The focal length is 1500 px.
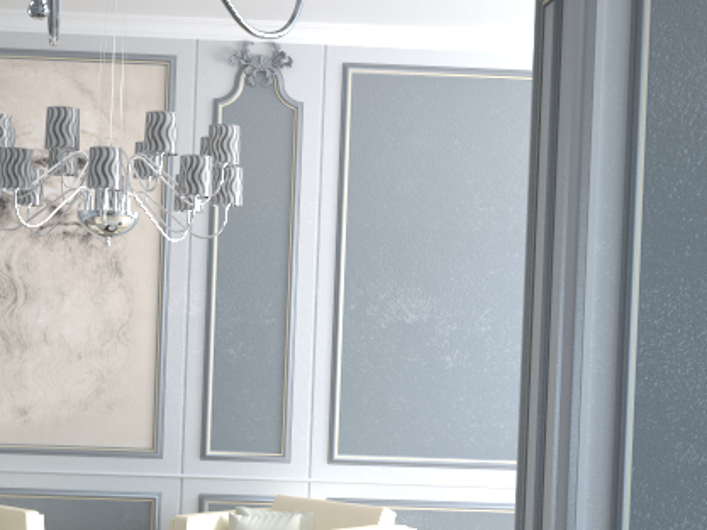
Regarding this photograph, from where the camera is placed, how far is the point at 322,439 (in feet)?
22.7

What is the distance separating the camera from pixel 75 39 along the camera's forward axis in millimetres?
6828

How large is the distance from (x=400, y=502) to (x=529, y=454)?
11.4ft

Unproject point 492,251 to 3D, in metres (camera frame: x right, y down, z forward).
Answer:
(0.63, -0.06, 7.06)

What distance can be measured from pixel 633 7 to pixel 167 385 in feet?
12.7

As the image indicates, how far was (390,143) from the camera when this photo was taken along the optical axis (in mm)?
7015

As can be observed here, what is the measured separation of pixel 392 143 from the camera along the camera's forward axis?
7.02 meters

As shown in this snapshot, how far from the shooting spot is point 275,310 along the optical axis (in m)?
6.91

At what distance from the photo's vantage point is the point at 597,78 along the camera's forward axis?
3366mm

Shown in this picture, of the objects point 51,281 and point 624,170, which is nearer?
point 624,170

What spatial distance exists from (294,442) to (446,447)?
27.9 inches

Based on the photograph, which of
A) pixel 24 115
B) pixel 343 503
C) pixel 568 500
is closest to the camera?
pixel 568 500

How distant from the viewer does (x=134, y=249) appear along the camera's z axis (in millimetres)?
6822

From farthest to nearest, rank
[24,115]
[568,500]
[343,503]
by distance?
1. [24,115]
2. [343,503]
3. [568,500]

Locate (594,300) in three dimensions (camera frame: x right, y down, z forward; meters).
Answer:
(0.52, 0.08, 3.35)

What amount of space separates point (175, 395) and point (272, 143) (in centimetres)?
124

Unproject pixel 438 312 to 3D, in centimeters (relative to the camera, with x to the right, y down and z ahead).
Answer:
(39, 22, 701)

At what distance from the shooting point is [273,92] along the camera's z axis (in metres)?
6.95

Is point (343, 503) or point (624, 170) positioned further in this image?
point (343, 503)

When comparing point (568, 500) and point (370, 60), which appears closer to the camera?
point (568, 500)

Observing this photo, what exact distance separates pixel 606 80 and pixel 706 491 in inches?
36.5

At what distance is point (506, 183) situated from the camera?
7.09 metres

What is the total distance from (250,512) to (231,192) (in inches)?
62.8
